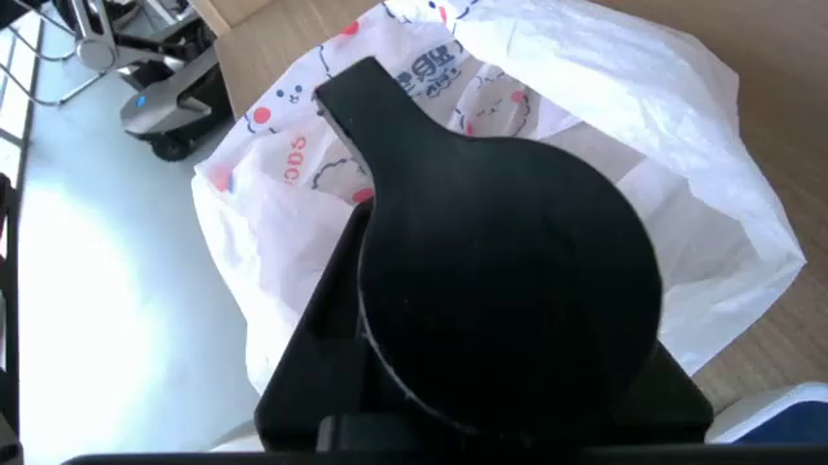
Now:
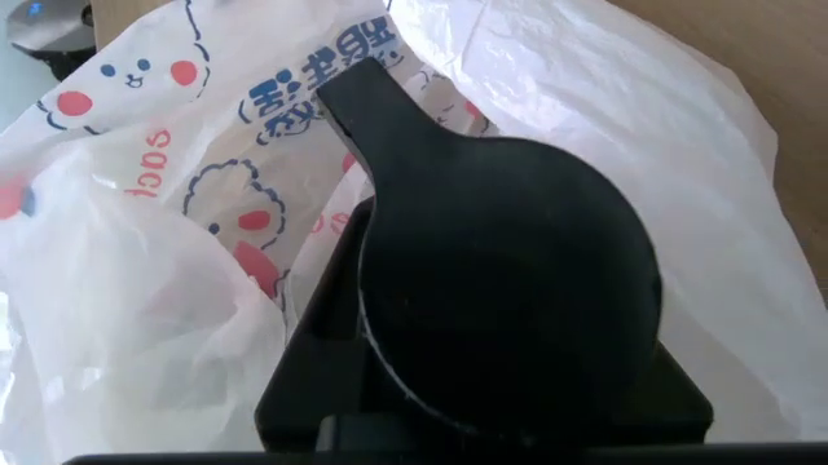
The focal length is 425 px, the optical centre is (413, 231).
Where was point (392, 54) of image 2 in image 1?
[453, 70]
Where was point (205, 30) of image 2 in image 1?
[331, 64]
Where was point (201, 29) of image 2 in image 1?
[328, 64]
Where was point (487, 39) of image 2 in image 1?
[521, 38]
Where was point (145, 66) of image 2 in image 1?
[299, 89]
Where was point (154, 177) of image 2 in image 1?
[294, 171]
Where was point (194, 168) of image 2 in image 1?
[317, 167]
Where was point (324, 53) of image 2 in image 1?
[403, 76]
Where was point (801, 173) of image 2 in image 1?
[775, 108]
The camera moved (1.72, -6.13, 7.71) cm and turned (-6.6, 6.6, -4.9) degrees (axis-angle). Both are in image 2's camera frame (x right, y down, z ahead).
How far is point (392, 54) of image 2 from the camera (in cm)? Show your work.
Match in image 1: (453, 70)
Lens distortion: small
Without the rotation = (453, 70) rotated by (6.6, -6.6, 4.9) degrees = (421, 15)
Disparity in y = 15 - 54 = -39 px
Pixels from centre = 15 - 231 = -216 px
Depth = (focal length * move down - pixels from centre * move ahead) / disparity = (425 * (-6.13) - (-216) * 7.71) / (-39) = (-2605.25 - (-1665.36)) / (-39) = -939.89 / (-39) = 24.1 cm
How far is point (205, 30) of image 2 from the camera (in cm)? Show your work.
Match in image 1: (331, 64)
Lens distortion: small
Without the rotation = (331, 64) rotated by (6.6, -6.6, 4.9) degrees = (291, -11)
Disparity in x = 291 - 205 = 86 px
Pixels from centre = 291 - 413 = -122 px
Depth = (focal length * move right - pixels from centre * move ahead) / disparity = (425 * 1.72 - (-122) * 7.71) / 86 = (731 - (-940.62)) / 86 = 1671.62 / 86 = 19.4 cm
